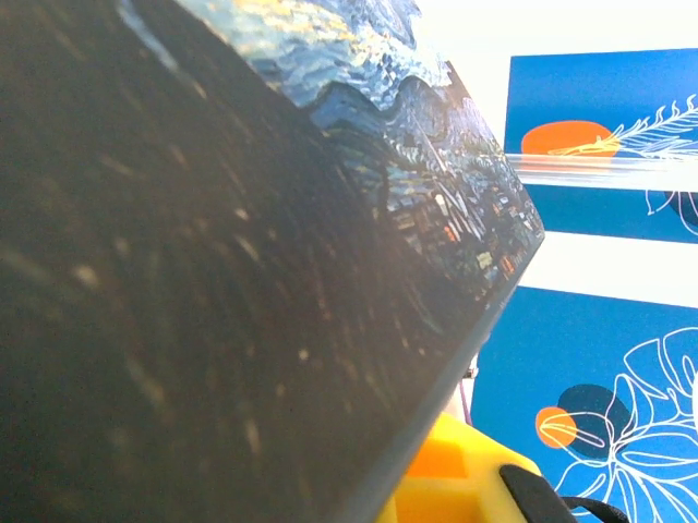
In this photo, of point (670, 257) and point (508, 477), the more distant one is point (670, 257).
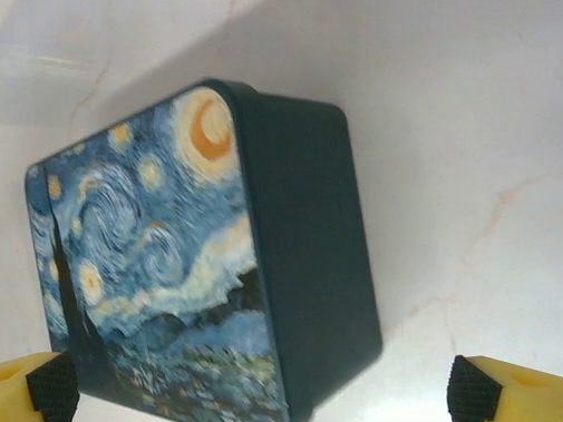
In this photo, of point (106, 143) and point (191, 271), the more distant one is point (106, 143).
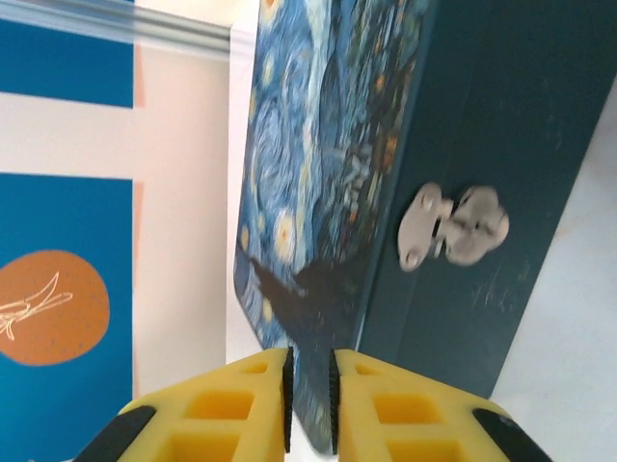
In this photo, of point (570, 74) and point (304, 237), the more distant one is point (304, 237).
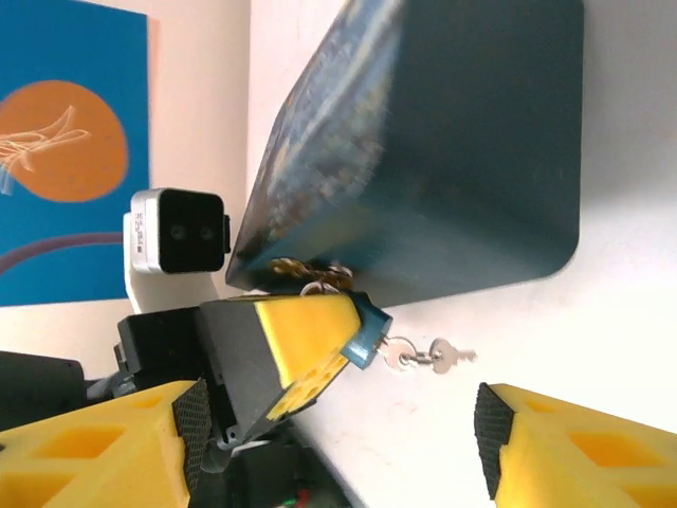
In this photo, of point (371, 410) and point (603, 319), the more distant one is point (371, 410).
